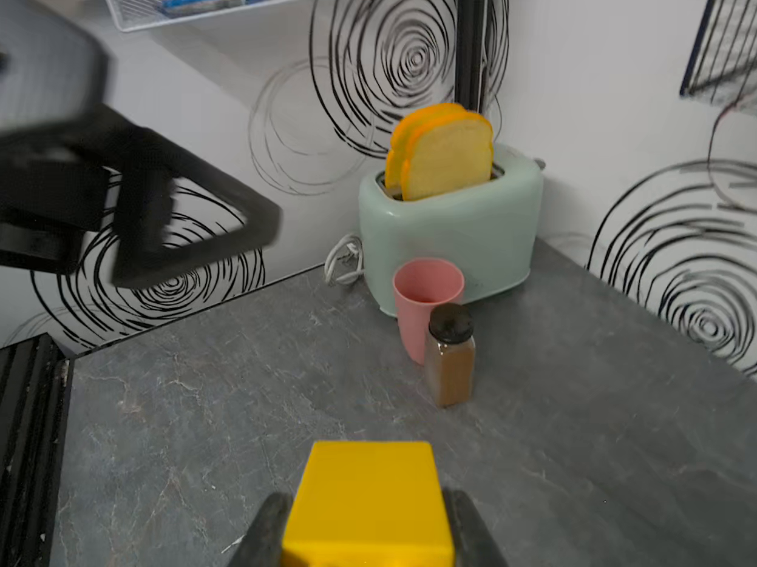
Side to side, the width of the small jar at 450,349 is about 4.9 cm.
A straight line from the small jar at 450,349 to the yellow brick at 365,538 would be 33.2 cm long.
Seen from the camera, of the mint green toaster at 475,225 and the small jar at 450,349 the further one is the mint green toaster.
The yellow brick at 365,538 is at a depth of 7.7 cm.
